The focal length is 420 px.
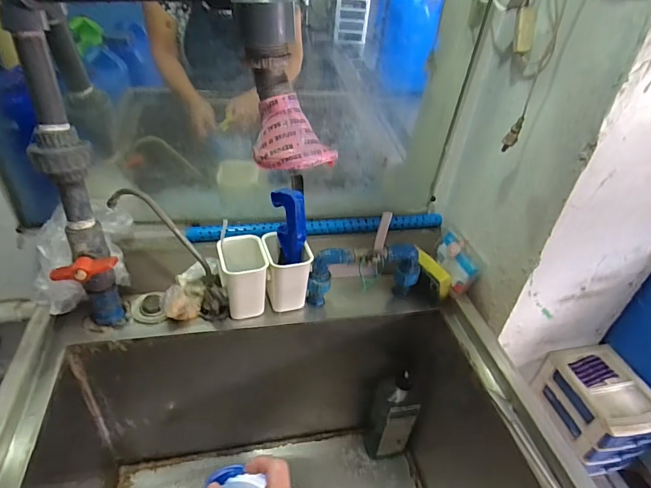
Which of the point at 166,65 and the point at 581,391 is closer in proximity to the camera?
the point at 581,391

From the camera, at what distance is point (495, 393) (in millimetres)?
648

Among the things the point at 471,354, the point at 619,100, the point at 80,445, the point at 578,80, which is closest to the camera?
the point at 619,100

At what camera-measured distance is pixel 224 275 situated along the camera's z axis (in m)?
0.66

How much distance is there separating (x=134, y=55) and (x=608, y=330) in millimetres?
2015

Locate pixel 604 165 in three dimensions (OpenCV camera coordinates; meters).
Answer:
(0.354, -0.100, 0.538)

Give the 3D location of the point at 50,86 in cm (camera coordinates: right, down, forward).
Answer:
(-34.5, -19.8, 53.1)

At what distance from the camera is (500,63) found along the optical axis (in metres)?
0.67

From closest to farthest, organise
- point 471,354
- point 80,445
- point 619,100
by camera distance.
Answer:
point 619,100, point 471,354, point 80,445

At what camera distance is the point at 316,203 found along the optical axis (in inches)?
30.97

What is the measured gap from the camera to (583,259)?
2.148ft

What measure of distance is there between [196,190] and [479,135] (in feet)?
1.65

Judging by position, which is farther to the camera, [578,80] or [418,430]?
[418,430]

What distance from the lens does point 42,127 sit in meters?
0.53

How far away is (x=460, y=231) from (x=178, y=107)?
0.95 metres

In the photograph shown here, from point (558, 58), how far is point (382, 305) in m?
0.48

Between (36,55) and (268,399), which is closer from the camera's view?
(36,55)

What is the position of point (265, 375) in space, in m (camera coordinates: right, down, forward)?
(-0.122, 0.267, 0.861)

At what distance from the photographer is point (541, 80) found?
59.2 centimetres

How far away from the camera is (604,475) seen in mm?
799

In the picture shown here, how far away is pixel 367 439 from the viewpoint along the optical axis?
0.97 m

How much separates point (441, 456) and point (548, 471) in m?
0.41

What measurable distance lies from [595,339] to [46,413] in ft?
3.07
